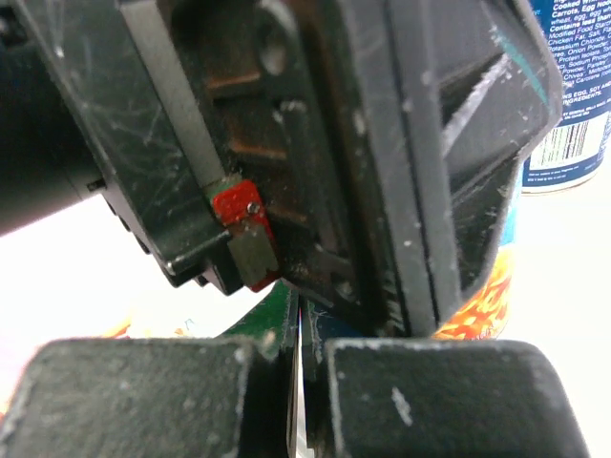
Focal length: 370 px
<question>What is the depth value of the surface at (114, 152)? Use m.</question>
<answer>0.050 m</answer>
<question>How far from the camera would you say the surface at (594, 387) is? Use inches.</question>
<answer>5.0 in</answer>
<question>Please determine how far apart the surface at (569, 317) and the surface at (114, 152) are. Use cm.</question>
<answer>17.2 cm</answer>
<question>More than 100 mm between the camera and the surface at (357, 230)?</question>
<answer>no</answer>
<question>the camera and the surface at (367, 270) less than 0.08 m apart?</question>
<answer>yes</answer>
